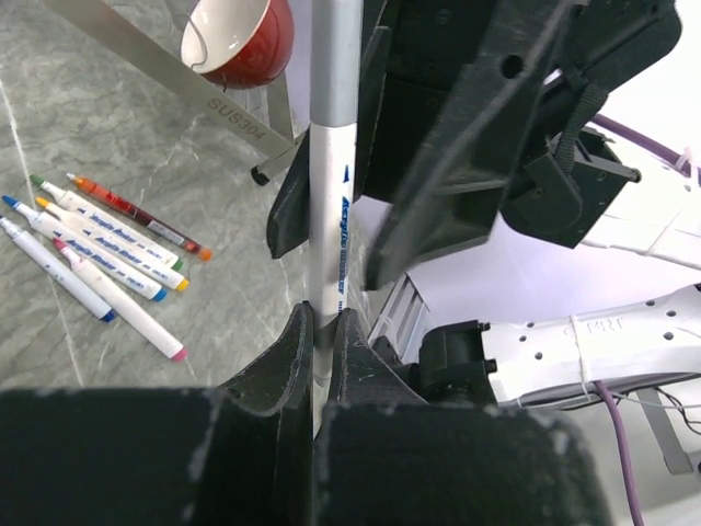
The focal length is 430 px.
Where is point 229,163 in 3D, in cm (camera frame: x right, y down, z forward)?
(-12.6, -10.8, 45.2)

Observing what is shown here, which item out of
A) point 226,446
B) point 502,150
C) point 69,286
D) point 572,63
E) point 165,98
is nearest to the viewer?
point 226,446

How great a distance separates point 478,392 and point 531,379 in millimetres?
49

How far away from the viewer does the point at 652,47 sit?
0.201 m

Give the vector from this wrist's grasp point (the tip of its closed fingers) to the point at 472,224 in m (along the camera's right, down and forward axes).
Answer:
(0.054, -0.034, 0.017)

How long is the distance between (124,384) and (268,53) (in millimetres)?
292

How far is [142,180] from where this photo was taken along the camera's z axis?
0.347 m

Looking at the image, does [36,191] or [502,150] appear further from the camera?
[36,191]

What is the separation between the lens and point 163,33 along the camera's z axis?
44.6 centimetres

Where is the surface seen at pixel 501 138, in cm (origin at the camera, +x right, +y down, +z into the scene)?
(5.3, -4.4, 14.7)

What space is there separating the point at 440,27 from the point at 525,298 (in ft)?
1.996

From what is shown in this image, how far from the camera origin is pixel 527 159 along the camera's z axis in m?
0.229

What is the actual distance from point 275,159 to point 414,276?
36.4 centimetres

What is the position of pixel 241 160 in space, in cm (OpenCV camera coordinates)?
(-11.9, -11.6, 47.3)

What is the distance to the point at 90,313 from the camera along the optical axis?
0.270m

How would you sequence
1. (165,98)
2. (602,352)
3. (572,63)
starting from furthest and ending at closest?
(165,98), (602,352), (572,63)

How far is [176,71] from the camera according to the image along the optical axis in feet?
1.110

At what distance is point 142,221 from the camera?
0.324 metres

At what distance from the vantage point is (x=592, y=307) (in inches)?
26.01

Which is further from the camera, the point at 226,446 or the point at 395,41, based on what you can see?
the point at 395,41

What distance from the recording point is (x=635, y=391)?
1.993ft

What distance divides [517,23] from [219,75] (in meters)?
0.316

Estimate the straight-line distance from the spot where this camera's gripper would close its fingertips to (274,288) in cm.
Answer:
29.2

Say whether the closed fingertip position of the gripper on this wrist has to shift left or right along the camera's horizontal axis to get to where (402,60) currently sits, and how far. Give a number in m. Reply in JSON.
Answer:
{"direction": "right", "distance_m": 0.027}

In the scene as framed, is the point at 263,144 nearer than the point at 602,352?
No

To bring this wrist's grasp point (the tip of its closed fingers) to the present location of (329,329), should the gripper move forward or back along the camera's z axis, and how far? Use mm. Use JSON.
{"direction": "back", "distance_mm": 30}

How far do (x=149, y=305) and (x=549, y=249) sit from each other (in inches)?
22.26
